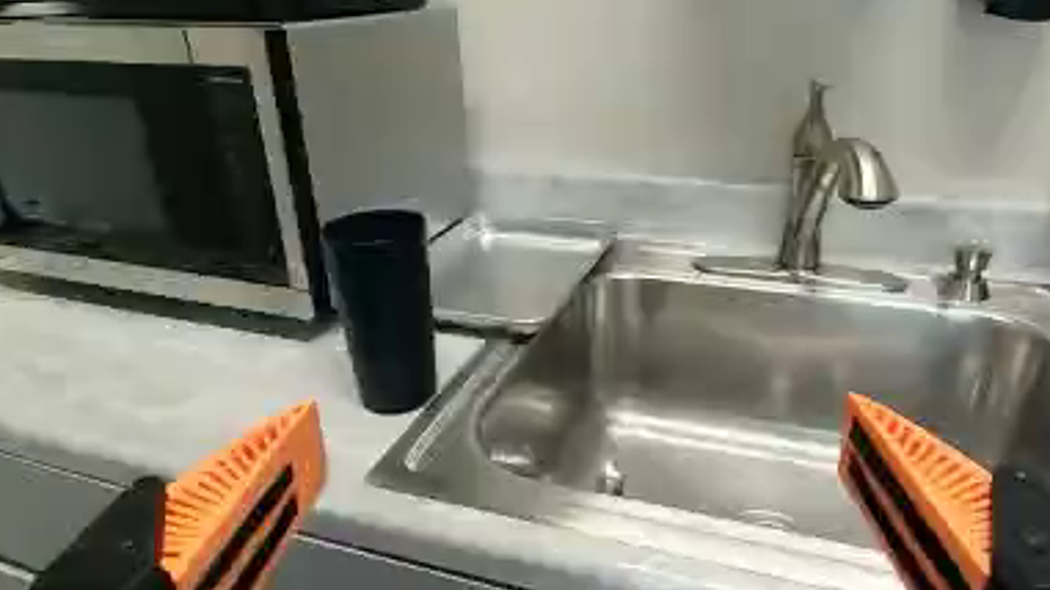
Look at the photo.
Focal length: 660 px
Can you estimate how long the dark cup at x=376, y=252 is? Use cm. 18.0 cm
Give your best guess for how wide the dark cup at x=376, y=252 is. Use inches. 2.8 in
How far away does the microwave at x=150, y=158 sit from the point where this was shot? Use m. 0.664 m
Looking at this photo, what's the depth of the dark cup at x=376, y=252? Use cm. 52.1 cm
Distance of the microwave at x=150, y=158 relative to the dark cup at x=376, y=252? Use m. 0.325 m
